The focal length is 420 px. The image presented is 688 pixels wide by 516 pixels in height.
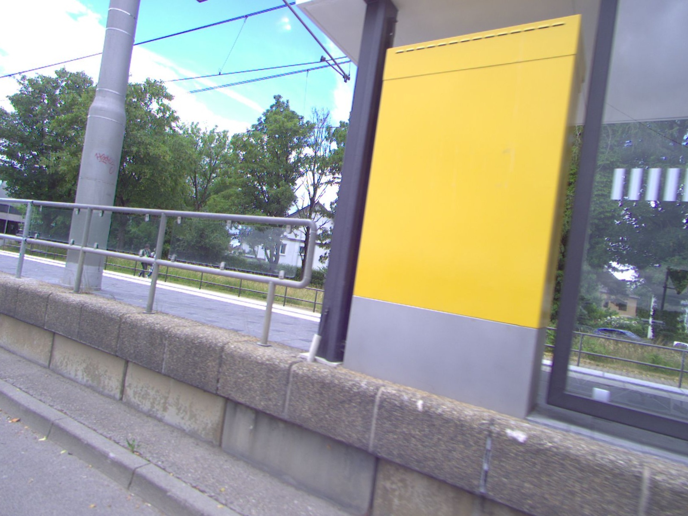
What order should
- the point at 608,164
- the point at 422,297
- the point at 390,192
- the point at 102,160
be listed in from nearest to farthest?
the point at 608,164 → the point at 422,297 → the point at 390,192 → the point at 102,160

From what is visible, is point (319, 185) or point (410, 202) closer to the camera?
point (410, 202)

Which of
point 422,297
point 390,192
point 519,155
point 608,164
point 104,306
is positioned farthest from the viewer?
point 104,306

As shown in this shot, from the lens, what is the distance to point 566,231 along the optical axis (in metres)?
2.36

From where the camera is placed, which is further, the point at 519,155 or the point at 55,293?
the point at 55,293

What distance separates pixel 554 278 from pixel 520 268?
6.6 inches

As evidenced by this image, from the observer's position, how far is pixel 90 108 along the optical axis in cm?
470

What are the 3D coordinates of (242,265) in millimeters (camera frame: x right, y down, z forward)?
(-11483, 817, 48056)

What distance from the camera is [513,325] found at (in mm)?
2168

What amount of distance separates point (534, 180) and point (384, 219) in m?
0.87

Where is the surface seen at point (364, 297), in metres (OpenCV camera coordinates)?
(0.13, 0.24, 2.65)

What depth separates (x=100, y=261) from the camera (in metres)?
4.78

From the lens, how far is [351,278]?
2774 millimetres

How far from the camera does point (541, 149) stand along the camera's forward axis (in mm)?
2191

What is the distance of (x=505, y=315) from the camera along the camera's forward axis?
2206 mm

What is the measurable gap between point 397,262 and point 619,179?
3.89 feet

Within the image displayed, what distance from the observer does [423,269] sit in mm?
2462

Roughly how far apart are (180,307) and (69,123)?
30.9 meters

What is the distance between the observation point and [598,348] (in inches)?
508

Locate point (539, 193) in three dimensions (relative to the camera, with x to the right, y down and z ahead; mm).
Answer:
(1007, -320, 2186)

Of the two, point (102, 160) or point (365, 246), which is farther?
point (102, 160)

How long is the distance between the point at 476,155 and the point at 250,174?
89.7 ft

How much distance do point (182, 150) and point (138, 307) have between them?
94.9ft
